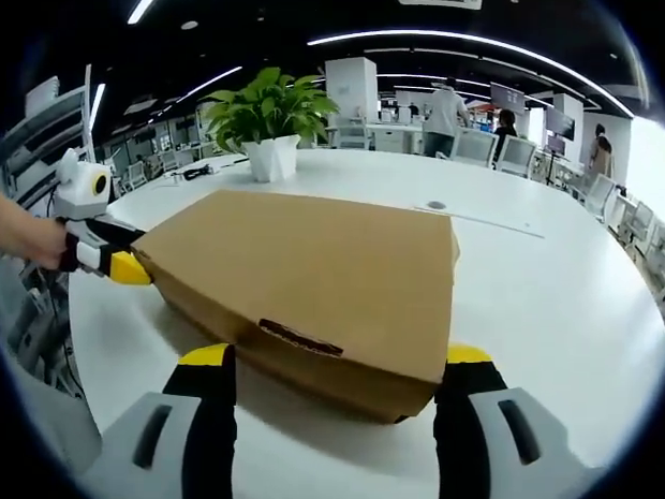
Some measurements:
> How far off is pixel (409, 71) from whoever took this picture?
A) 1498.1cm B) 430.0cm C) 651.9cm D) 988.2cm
B
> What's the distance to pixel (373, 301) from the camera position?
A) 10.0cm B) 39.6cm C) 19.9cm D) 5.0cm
A
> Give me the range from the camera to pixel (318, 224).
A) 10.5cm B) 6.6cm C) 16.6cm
C
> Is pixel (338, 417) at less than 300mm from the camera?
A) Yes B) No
A
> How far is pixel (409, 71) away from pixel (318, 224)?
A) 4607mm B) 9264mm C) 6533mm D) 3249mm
C
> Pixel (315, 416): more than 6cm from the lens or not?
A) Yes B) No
A
